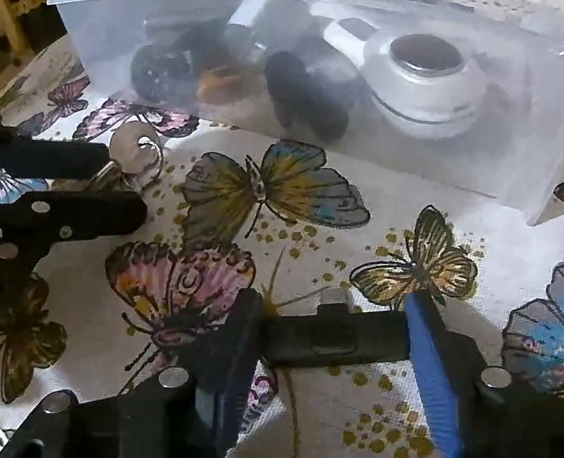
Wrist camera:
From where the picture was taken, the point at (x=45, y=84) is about 0.255 m away.
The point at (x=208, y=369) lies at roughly 0.084 m from the camera.
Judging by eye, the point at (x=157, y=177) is 0.172 m from the camera.
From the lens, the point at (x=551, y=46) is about 0.080 m away.
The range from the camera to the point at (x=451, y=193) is 0.143 m.
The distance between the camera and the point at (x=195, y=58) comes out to 0.157 m.
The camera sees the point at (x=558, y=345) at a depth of 0.102 m.
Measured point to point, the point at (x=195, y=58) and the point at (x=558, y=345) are 0.175 m apart.
